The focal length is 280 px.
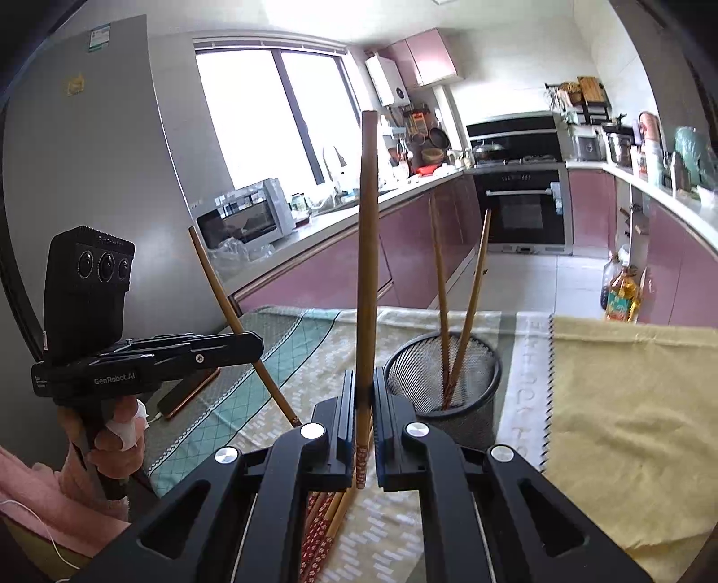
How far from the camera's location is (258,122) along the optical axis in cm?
133.1

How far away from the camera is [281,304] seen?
33.68 inches

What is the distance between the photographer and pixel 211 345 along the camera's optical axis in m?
0.148

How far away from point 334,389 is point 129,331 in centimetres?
48.6

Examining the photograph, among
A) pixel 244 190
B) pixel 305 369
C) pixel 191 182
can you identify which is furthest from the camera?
pixel 191 182

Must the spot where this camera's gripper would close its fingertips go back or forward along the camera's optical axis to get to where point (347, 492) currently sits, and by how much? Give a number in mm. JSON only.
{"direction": "forward", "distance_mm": 80}

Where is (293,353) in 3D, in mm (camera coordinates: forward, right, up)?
(448, -113, -71)

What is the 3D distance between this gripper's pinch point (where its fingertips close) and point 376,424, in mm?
44

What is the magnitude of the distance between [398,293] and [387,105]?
185.5 centimetres

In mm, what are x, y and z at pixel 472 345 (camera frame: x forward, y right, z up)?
(205, 89, -28)

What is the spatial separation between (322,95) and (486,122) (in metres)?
1.483

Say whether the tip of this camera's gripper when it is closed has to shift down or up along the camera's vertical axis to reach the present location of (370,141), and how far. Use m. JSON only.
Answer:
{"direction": "up", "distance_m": 0.092}

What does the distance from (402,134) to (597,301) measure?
2098mm

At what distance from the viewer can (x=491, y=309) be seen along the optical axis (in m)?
1.579

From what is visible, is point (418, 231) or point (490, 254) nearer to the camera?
point (418, 231)

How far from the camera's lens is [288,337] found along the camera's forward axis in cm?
49.6

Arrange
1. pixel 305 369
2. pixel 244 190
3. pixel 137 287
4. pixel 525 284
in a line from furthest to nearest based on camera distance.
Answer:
pixel 525 284 > pixel 244 190 > pixel 137 287 > pixel 305 369

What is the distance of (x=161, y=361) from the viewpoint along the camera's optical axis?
115 mm

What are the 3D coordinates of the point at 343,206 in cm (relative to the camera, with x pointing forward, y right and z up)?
(160.6, -10.6, 64.2)

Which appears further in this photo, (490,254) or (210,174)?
(490,254)

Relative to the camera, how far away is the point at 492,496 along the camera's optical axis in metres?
0.055

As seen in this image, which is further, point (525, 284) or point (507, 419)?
point (525, 284)

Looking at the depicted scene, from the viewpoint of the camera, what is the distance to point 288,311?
571mm

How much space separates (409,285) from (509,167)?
138.7cm

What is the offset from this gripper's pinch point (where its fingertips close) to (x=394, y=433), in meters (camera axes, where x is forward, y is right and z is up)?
(-0.048, 0.010, -0.003)

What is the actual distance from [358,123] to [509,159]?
1.356 meters

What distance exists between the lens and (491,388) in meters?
0.156
